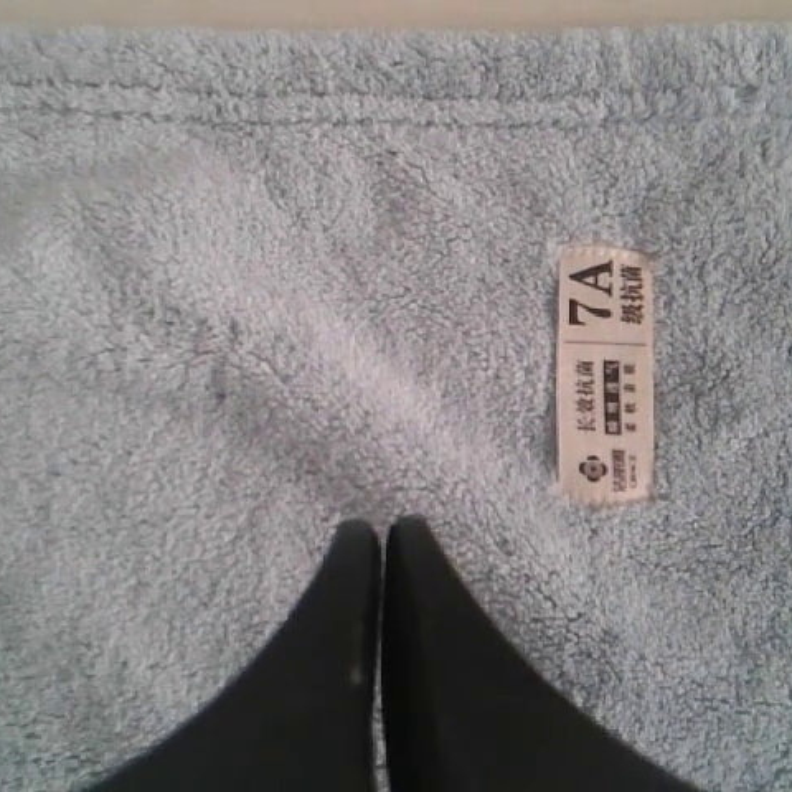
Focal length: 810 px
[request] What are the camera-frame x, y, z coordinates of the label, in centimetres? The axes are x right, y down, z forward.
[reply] (4.8, 0.3, 17.8)
